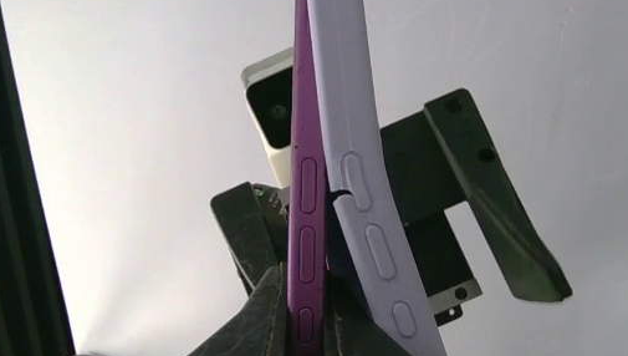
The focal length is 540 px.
I need to know which of pixel (398,193) and the phone at (306,232) is farther from the camera.

pixel (398,193)

I need to know which of pixel (103,127) and pixel (433,62) is farther from the camera.

pixel (103,127)

I need to know which of pixel (479,84) and pixel (348,193) is farther from the camera.

pixel (479,84)

I want to know how far pixel (483,298) is from the camera. In millimetres, please.

721

Guess how far pixel (152,14) is from the lens. In millimetres, please.

723

